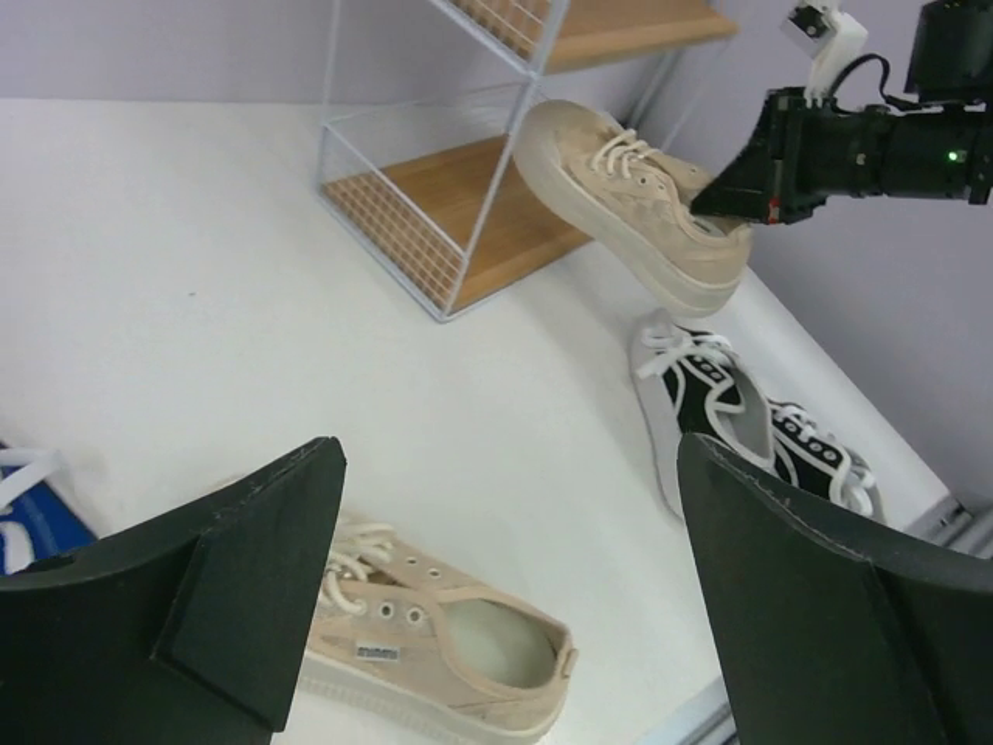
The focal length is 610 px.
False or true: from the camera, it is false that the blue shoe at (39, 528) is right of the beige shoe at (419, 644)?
True.
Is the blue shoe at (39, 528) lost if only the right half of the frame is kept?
Yes.
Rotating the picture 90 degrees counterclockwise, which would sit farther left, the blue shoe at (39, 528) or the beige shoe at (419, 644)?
The blue shoe.
